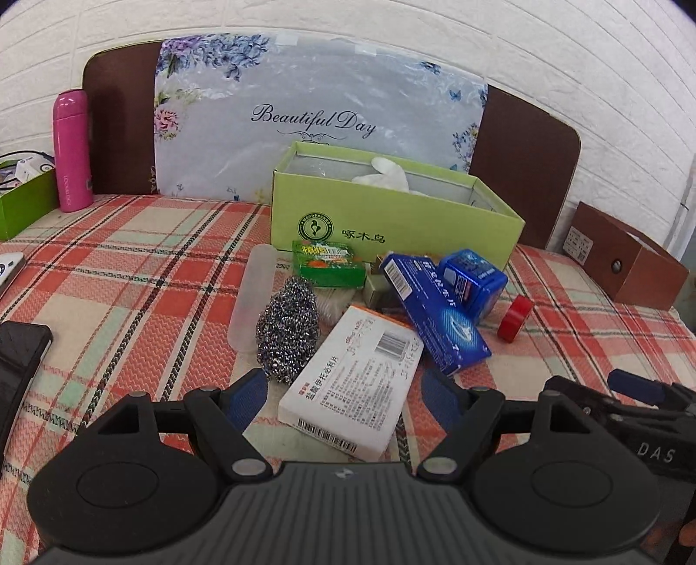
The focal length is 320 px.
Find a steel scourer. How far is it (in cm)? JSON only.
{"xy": [287, 330], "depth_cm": 20.3}
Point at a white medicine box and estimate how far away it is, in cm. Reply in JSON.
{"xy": [353, 387], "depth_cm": 19.0}
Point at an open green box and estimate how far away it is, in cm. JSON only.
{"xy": [392, 222], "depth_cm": 31.9}
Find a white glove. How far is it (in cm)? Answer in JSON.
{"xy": [385, 174], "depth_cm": 39.6}
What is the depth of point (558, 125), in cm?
39.0
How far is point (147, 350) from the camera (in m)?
0.203
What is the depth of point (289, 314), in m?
0.210
